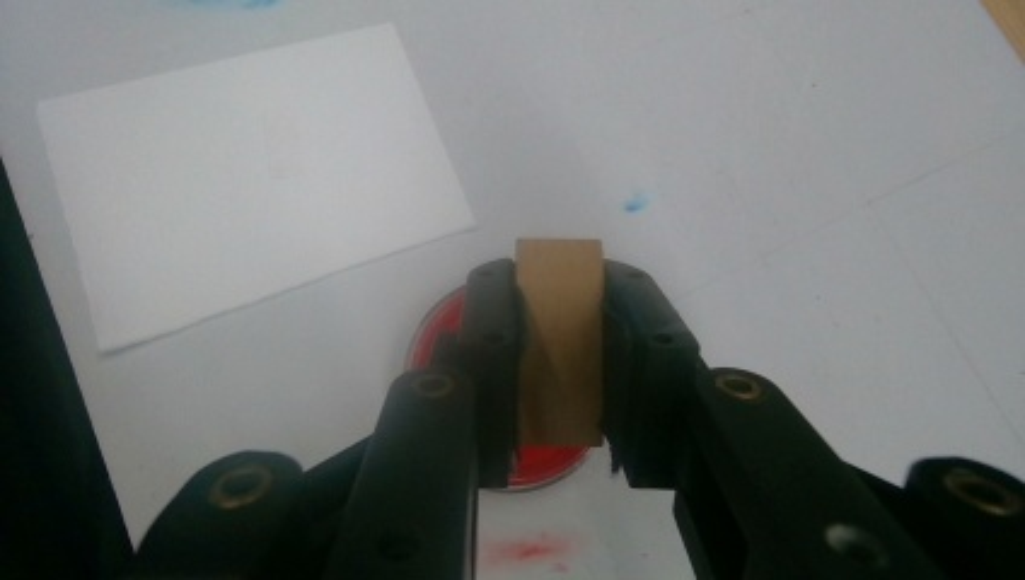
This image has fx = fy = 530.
Operator: What's nearer the camera in this picture, the small tan wooden block or the paper?
Robot: The small tan wooden block
Operator: Width across the paper, please. Use m.
Robot: 0.143 m
